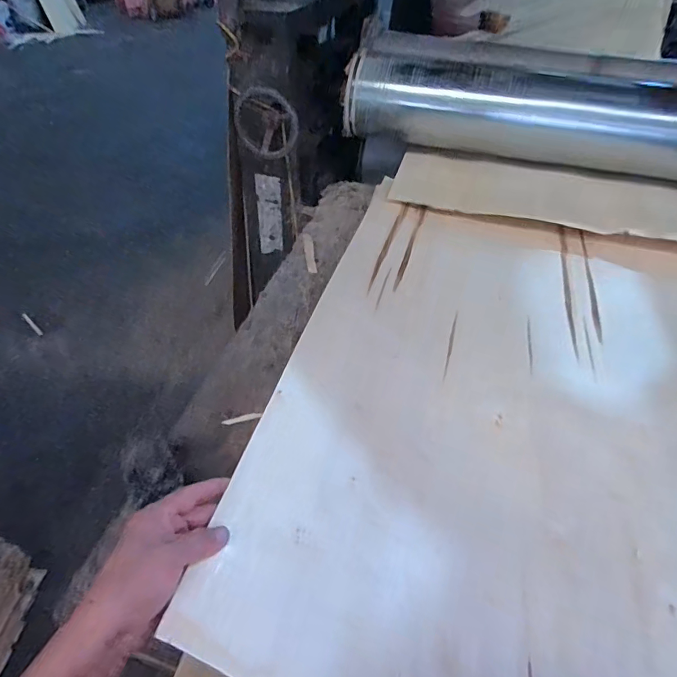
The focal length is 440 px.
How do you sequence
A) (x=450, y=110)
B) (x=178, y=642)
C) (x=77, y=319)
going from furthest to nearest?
(x=77, y=319) > (x=450, y=110) > (x=178, y=642)

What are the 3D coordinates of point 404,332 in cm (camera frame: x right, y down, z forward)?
(11.9, -1.2, 79.7)

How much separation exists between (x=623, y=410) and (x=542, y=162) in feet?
2.614

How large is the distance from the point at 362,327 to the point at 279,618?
1.543 feet

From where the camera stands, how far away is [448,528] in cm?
54.9

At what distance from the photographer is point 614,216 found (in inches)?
42.15

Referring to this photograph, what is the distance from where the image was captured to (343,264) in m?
0.867

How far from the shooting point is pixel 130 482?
596 millimetres

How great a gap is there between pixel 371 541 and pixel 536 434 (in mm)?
340

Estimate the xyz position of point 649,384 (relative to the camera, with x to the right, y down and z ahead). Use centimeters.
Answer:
(54.0, 8.1, 77.3)

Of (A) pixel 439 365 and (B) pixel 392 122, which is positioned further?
(B) pixel 392 122

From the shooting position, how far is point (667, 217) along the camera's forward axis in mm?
1036

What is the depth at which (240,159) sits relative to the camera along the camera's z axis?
1194mm

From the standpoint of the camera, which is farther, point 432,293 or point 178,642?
point 432,293

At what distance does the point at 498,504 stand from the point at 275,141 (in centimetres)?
94.9

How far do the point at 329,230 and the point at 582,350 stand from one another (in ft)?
2.103

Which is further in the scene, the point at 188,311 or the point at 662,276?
the point at 188,311

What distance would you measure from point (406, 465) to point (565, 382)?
1.168ft

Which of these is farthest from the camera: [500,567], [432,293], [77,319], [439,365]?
[77,319]

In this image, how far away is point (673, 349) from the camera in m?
0.834

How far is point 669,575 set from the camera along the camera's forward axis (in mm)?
551

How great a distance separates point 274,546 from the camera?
40.7 centimetres

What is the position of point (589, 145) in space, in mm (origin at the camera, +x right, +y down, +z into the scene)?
(646, -498, 1145)
